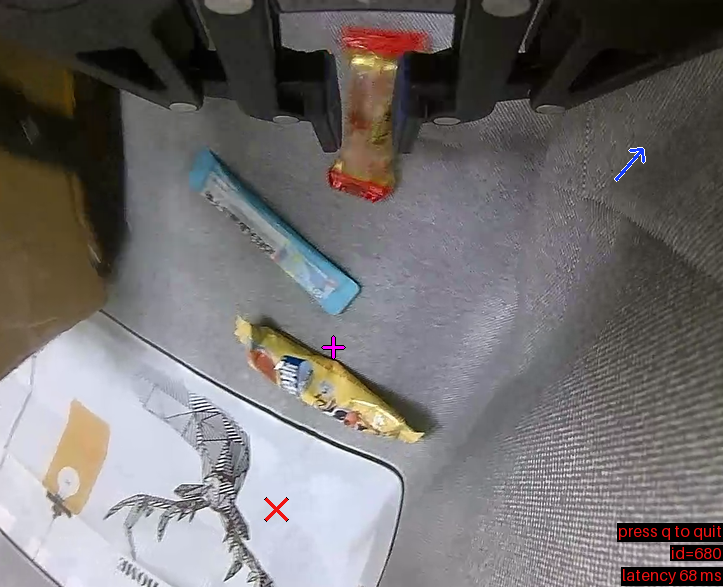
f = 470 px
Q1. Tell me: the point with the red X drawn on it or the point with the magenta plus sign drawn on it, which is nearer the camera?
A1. The point with the magenta plus sign drawn on it

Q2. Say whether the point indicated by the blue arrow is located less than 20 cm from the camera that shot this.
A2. Yes

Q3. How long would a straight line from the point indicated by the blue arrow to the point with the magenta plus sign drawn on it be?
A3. 19.8 cm

